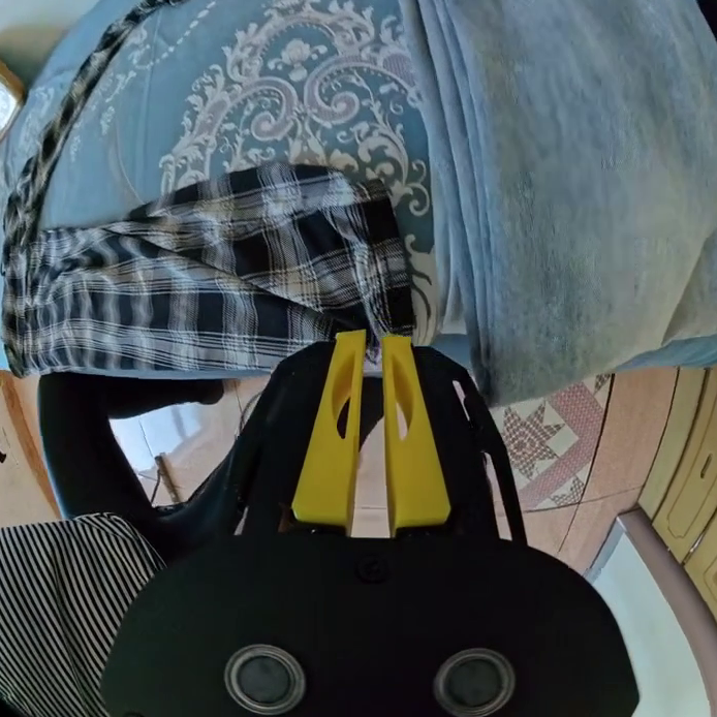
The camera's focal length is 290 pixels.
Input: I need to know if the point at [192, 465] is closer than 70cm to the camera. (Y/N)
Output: N
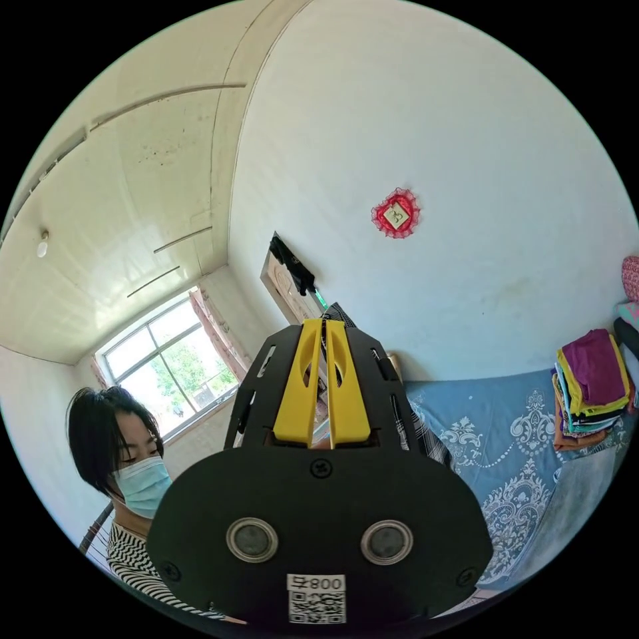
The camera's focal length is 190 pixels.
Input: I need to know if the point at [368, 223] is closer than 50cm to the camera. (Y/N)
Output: N
